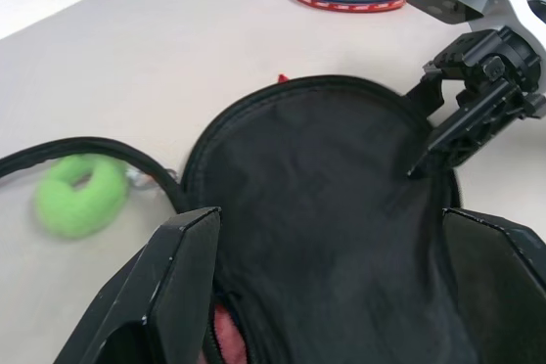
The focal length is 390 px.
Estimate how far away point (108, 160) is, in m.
0.261
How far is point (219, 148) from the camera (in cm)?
28.1
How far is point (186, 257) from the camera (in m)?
0.074
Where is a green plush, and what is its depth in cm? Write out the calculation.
Location: (71, 210)
Edge pixels: (35, 196), (126, 196)
Span in the image = 126 - 35 = 91 px
Actual span ≈ 5.9 cm
Depth = focal length × actual span / span in the image = 390 × 5.9 / 91 = 25.3 cm
